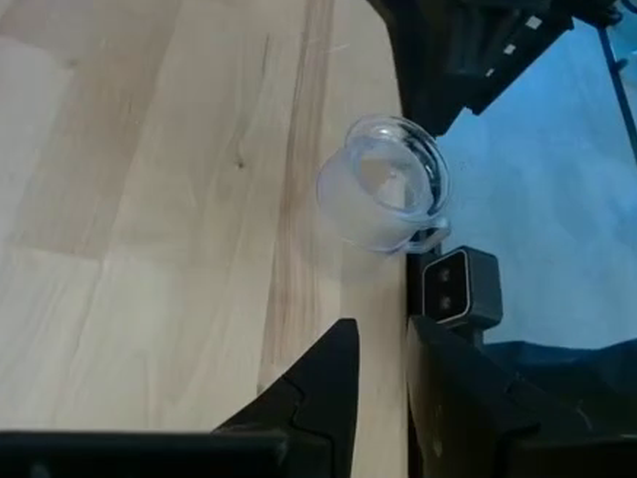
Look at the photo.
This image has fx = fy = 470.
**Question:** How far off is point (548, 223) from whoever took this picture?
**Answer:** ~75 inches

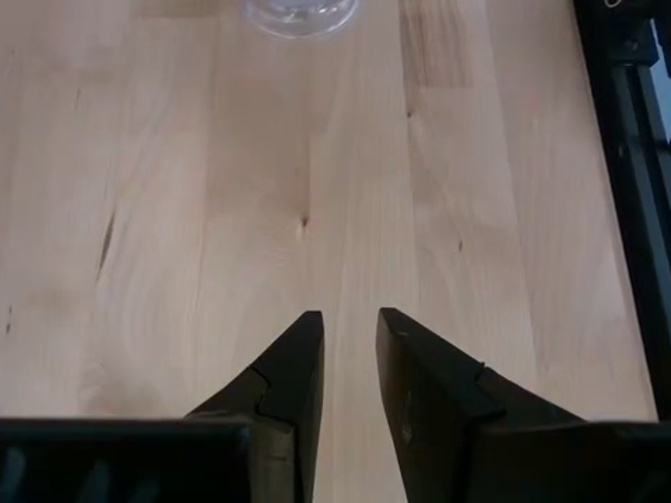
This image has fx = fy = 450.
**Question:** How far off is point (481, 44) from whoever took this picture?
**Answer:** ~10 inches

